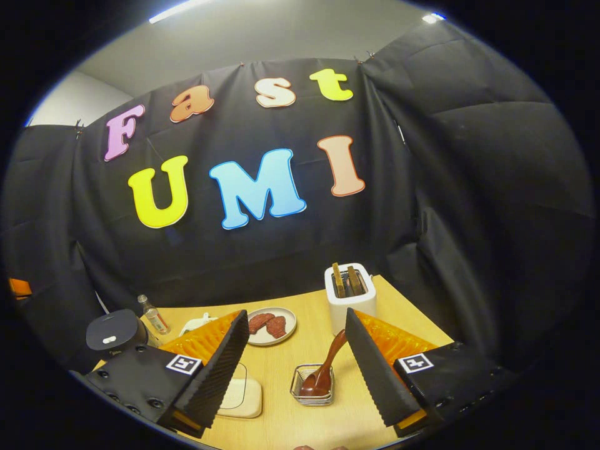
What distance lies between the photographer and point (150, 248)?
0.794m

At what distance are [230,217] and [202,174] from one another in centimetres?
26.5

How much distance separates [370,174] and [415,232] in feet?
1.378

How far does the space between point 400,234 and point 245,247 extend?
2.562ft

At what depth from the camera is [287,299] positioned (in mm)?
794

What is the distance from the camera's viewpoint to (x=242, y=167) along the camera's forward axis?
0.833 m

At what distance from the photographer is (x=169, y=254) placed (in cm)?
82.1

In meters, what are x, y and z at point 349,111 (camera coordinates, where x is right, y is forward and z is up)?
(0.258, 0.861, 0.670)

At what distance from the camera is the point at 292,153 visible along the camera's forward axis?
2.794 feet

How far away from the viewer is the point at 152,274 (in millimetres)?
812

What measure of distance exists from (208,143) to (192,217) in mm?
397

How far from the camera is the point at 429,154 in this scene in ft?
2.423

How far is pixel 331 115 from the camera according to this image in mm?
855

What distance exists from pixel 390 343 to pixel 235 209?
844 mm

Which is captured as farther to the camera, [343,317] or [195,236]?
[195,236]

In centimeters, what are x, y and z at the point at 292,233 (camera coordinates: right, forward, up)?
(-3.3, 92.3, -4.4)

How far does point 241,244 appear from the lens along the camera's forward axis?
886mm

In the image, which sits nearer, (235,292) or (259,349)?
(259,349)

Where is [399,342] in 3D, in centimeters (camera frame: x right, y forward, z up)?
(5.6, 8.4, -7.4)

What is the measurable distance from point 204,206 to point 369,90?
113.1 centimetres
